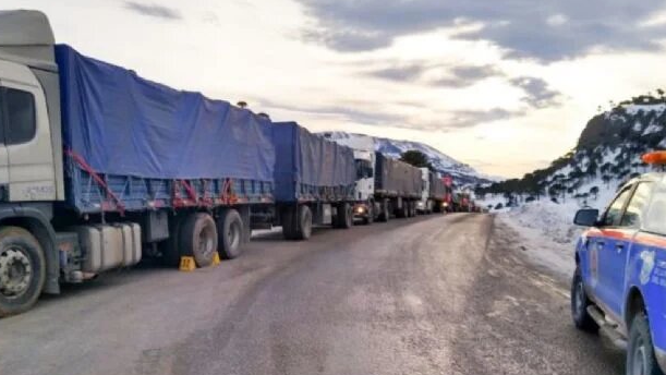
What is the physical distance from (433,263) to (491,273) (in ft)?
5.34

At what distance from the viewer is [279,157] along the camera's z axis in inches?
800

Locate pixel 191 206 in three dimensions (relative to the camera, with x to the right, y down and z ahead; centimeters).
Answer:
(-285, 38, 1332)

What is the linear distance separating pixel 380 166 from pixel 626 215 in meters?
29.5

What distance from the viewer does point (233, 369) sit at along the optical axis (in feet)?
19.2

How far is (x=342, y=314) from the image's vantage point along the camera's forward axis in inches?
327

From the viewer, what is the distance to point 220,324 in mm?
7633

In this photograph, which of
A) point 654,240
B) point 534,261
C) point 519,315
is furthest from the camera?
point 534,261

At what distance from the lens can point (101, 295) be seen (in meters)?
9.78

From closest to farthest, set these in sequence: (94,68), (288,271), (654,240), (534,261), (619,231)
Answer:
(654,240) → (619,231) → (94,68) → (288,271) → (534,261)

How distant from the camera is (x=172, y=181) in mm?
12604

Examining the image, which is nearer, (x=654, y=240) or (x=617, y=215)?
(x=654, y=240)

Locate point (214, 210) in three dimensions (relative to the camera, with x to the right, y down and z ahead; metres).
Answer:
(-2.68, 0.53, 14.94)

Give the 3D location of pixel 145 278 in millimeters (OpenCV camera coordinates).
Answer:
(-3292, 1599, 11618)

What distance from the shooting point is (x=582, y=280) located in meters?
7.47

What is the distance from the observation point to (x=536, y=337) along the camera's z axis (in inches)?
284

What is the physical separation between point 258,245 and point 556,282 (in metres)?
9.39

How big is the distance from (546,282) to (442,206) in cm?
5959

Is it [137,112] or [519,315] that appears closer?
[519,315]

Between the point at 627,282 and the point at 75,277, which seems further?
the point at 75,277

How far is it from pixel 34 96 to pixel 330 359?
553 centimetres

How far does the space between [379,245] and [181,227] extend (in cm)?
655

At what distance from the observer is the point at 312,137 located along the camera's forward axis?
73.4ft
